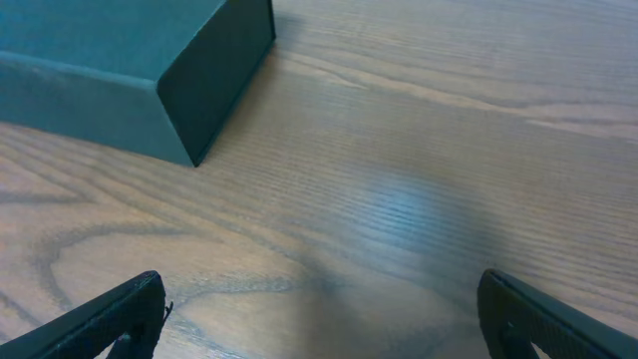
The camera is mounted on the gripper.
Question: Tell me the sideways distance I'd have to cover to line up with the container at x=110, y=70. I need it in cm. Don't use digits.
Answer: left twelve centimetres

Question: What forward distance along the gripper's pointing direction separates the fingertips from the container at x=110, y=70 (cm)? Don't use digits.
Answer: thirteen centimetres

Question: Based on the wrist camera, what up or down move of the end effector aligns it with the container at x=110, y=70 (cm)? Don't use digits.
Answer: up five centimetres

